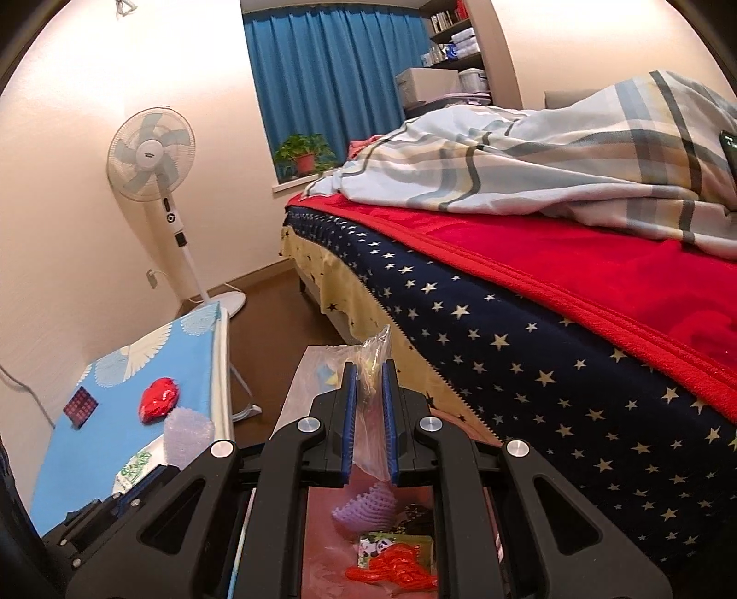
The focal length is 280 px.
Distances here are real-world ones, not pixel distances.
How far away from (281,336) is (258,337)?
0.347ft

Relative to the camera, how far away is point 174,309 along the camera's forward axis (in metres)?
1.271

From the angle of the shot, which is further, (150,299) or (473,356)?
(150,299)

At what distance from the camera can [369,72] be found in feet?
5.993

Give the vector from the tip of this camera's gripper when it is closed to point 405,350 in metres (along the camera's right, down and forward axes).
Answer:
(0.041, 0.018, 0.189)

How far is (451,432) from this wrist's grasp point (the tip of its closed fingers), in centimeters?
6.2

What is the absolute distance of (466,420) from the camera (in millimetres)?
252

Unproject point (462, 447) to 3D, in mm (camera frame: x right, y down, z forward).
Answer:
(25, 38, 65)

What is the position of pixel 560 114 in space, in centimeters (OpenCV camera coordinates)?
(24.2, -23.7, 23.4)

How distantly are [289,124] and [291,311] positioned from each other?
1558 mm

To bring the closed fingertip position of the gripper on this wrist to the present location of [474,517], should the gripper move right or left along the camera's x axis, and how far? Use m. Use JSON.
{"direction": "right", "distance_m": 0.021}

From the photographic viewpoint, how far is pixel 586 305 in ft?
0.429

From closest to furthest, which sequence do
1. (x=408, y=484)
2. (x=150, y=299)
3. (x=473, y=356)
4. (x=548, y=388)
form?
(x=408, y=484) < (x=548, y=388) < (x=473, y=356) < (x=150, y=299)

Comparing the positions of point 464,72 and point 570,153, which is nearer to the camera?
point 570,153

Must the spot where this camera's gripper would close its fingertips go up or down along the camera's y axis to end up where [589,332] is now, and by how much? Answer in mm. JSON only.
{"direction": "up", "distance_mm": 20}

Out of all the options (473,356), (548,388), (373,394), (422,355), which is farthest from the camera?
(422,355)

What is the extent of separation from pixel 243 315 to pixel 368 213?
1056mm

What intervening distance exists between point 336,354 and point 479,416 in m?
0.153

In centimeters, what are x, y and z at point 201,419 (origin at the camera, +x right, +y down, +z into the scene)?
(-12.1, 8.4, 16.6)

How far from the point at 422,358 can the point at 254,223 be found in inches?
57.05

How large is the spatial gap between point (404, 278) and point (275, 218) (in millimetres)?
1435

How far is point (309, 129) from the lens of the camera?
1882mm

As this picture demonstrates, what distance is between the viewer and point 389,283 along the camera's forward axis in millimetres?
275

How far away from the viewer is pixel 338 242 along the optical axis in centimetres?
44.8

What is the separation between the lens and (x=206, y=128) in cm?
111.8

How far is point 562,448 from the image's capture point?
138mm
